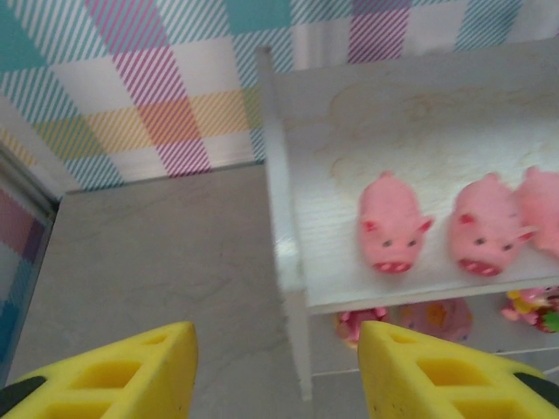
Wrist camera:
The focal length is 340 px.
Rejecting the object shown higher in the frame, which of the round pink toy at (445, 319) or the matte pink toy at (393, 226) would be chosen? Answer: The round pink toy
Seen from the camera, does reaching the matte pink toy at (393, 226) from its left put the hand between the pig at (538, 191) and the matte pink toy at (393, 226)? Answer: No
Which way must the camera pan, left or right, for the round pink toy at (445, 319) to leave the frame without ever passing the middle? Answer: Left
